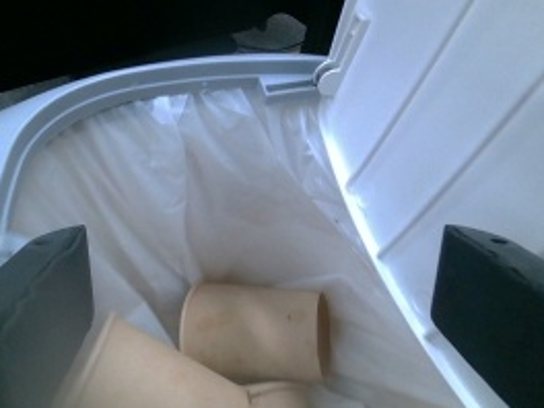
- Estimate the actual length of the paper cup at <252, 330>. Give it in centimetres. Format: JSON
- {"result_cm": 8.9}
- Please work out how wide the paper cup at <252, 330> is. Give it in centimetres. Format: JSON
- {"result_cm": 5.6}
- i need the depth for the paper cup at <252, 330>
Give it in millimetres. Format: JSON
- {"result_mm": 266}
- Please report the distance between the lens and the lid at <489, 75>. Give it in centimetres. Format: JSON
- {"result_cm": 12.1}
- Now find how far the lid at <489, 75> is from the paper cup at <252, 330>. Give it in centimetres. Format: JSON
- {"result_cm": 18.7}
